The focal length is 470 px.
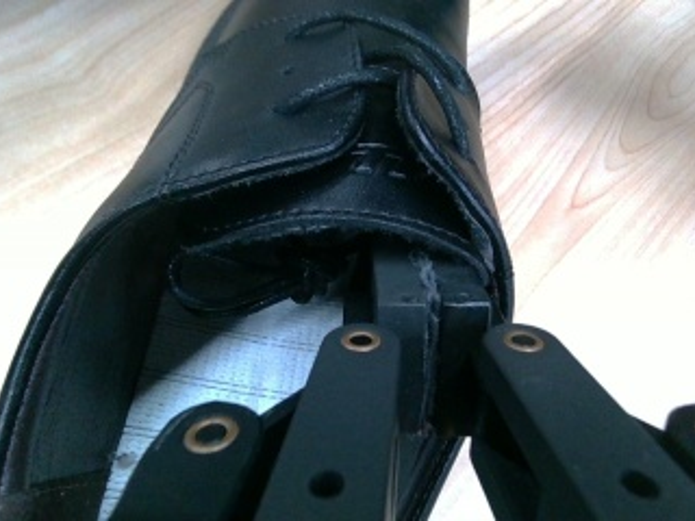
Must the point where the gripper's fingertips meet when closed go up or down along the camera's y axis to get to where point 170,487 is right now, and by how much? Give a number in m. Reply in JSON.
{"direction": "down", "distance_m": 0.023}

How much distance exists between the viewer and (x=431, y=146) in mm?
94

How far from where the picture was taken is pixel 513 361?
7.1 centimetres

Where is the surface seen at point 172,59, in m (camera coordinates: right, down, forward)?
(-0.072, -0.083, 0.196)

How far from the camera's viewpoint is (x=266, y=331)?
17.6 centimetres

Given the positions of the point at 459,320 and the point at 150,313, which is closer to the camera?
the point at 459,320

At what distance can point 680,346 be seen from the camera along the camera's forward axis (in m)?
0.202

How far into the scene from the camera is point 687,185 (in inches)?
8.92

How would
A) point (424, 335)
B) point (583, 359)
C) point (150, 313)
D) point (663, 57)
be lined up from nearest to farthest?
point (424, 335)
point (150, 313)
point (583, 359)
point (663, 57)

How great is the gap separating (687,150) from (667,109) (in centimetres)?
2.4

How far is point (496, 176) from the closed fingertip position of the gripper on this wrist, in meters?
0.117

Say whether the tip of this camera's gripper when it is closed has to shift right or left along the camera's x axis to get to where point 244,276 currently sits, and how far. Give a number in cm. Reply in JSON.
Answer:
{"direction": "left", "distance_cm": 5.2}

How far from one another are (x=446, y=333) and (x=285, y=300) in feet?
0.335

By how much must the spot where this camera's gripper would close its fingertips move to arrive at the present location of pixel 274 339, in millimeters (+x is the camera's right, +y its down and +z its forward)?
(-41, 27, 64)

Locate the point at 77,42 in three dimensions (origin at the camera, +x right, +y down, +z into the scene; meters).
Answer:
(-0.107, -0.087, 0.190)

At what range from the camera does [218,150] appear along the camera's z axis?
9.0 centimetres

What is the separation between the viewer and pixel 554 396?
62 mm

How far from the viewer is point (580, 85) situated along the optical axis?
0.231 m

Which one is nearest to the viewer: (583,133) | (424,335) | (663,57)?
(424,335)

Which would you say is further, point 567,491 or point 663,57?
point 663,57

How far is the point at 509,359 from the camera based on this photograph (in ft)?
0.235

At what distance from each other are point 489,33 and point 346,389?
0.725 feet

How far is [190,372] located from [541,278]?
146mm

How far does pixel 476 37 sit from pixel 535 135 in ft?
0.187

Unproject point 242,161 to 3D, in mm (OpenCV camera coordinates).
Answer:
(-19, -18, 87)
